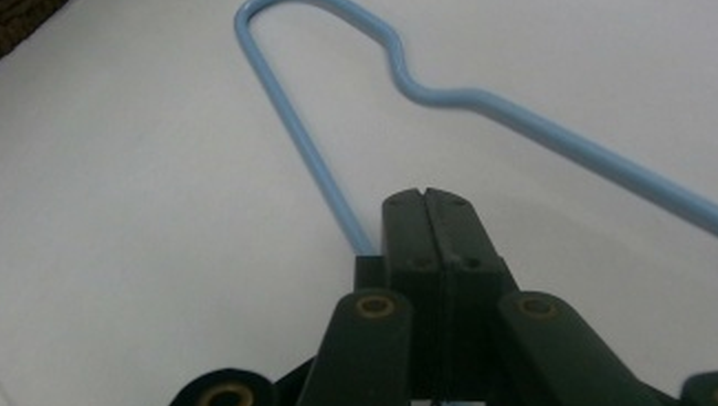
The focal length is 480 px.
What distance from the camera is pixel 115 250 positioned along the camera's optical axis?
0.141 metres

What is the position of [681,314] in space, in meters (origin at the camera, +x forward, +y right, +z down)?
(0.103, 0.072, 0.025)

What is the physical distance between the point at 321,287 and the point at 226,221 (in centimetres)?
3.5

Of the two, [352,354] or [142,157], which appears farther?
[142,157]

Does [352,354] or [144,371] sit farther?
[144,371]

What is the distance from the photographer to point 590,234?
0.372 ft

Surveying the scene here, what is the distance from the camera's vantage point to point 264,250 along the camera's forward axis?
0.131m

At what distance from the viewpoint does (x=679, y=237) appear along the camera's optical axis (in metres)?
0.108

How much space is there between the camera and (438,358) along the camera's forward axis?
7.2 centimetres

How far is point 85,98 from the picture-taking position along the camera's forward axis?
0.167 meters

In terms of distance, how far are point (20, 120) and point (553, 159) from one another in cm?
17.3

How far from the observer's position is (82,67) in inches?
6.78

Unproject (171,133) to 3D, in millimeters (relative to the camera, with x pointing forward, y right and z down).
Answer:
(153, -59, -22)

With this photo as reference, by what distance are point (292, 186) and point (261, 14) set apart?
66 millimetres

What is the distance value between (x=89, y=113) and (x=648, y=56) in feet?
0.567

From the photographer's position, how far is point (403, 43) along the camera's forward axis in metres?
0.147

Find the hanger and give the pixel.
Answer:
[617,168]

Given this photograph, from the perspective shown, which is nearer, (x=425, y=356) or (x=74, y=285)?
(x=425, y=356)
